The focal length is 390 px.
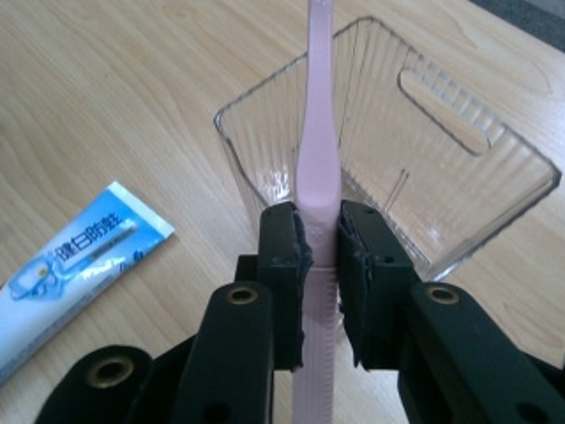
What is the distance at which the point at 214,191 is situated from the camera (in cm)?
27.1

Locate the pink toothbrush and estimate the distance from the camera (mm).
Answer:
(316,159), 95 mm

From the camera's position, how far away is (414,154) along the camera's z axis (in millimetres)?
204

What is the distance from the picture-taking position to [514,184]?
156mm

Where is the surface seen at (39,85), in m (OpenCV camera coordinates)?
(-0.204, -0.106, 0.321)

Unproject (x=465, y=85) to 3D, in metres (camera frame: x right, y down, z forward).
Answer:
(0.149, -0.103, 0.310)

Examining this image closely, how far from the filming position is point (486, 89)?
30.8cm

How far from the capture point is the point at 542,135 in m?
0.287

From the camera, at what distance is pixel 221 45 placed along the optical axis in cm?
33.6

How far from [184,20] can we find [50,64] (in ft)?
0.404

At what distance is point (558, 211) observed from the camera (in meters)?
0.259

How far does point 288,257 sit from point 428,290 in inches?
1.07

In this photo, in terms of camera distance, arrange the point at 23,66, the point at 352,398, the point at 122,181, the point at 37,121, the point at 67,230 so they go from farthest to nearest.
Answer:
the point at 23,66 → the point at 37,121 → the point at 122,181 → the point at 67,230 → the point at 352,398

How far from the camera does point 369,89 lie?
200mm

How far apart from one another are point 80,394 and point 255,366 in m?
0.024

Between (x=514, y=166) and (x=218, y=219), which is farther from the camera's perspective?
(x=218, y=219)

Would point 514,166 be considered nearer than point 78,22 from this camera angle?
Yes

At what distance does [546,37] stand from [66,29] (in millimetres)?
1356
